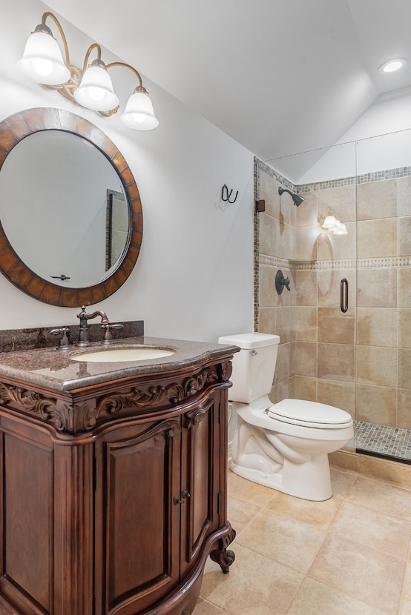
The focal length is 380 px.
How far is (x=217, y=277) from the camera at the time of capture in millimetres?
2346

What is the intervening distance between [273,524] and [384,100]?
3.14 meters

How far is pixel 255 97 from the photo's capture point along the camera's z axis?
2298mm

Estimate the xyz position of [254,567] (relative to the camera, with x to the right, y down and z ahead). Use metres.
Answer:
(0.21, 1.09, 1.57)

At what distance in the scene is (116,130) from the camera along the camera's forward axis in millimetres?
1659

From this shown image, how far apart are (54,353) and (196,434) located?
1.81 feet

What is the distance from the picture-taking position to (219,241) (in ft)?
7.76

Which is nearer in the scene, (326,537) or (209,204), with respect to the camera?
(326,537)

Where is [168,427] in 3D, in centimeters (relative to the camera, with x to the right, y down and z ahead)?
(-11, 36, 112)

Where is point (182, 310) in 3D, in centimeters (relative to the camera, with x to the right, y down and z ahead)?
(-13, 1, 206)

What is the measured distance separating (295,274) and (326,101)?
130 cm

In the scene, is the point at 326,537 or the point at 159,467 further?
the point at 326,537

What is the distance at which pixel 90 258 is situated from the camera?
5.11 ft

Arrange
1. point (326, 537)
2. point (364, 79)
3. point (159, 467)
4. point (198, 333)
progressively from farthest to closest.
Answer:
point (364, 79), point (198, 333), point (326, 537), point (159, 467)

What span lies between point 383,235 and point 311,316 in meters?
0.83

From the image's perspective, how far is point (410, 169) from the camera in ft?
9.32

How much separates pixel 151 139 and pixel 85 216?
1.95ft

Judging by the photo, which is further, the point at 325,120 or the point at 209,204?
the point at 325,120

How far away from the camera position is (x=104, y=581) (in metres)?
0.98

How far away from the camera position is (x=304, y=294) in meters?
3.24

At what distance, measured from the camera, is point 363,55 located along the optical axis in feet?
8.07

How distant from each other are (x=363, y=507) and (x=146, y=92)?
230 centimetres

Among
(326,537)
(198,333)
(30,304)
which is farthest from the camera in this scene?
(198,333)
